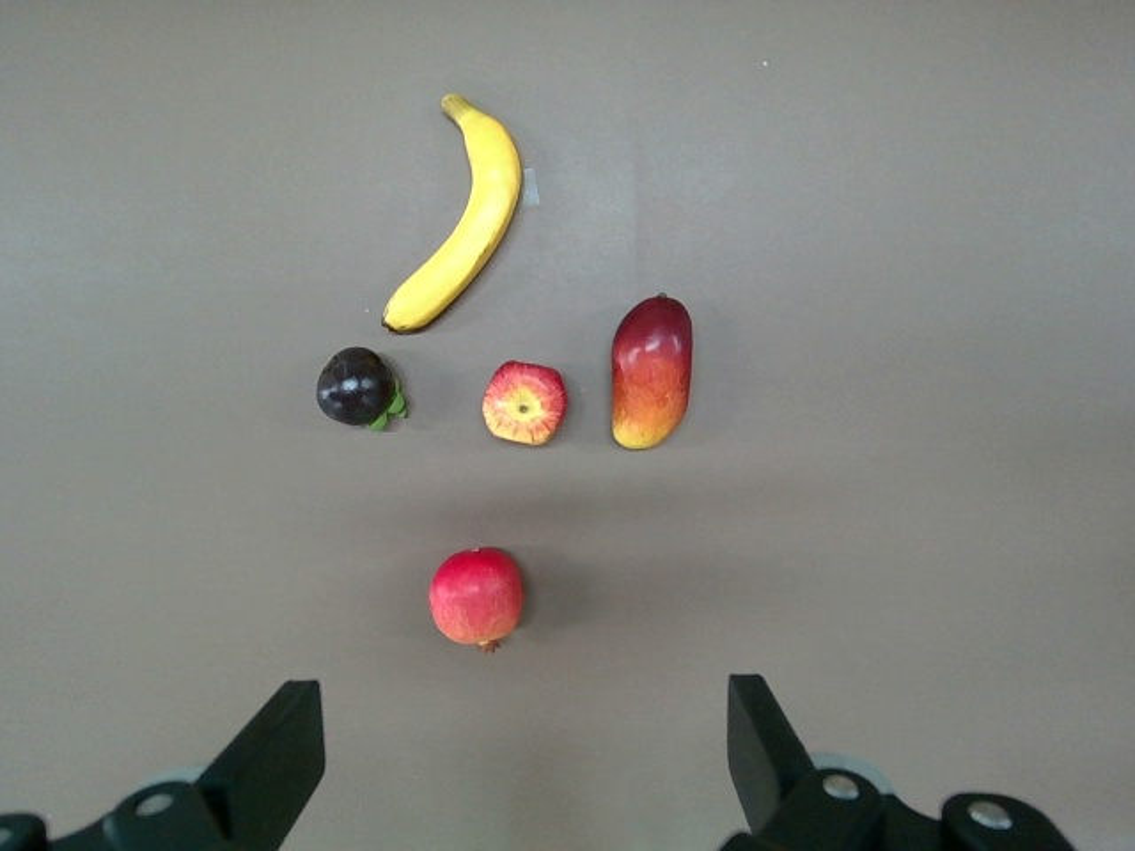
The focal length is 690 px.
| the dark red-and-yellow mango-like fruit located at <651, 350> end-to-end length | 116 mm |
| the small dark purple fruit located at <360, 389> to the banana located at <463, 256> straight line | 130 mm |
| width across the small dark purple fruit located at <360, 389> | 62 mm |
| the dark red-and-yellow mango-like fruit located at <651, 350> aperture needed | 60 mm |
